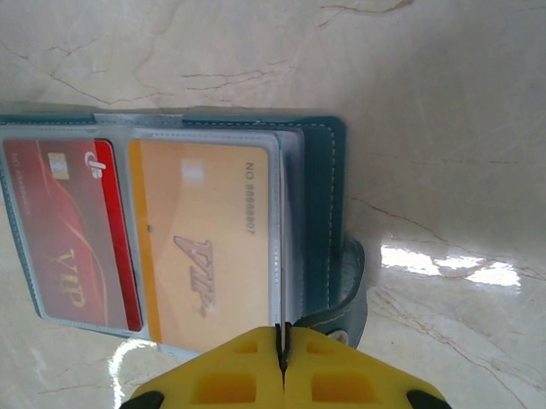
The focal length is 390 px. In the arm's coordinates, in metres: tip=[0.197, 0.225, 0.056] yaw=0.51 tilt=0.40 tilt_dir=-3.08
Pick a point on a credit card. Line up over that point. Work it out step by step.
Credit card: at (63, 179)
Spot straight below the gripper: (325, 277)
Offset right in the picture ≈ -0.108 m
Offset up in the picture ≈ 0.027 m
Picture right, in the arm's axes = (cos(yaw), sin(yaw)) = (cos(0.51), sin(0.51)) = (0.873, 0.488)
Picture up, in the arm's axes = (-sin(yaw), cos(yaw)) = (-0.488, 0.873)
Move = offset right * picture right + offset up * picture up = -0.108 * (0.873, 0.488) + 0.027 * (-0.488, 0.873) = (-0.107, -0.029) m
Goal = tip + move = (0.197, 0.225) + (-0.107, -0.029) = (0.090, 0.196) m
Length of the move = sqrt((-0.107)^2 + (-0.029)^2) = 0.111 m
Lined up already (within 0.02 m)? 0.111 >= 0.02, so no
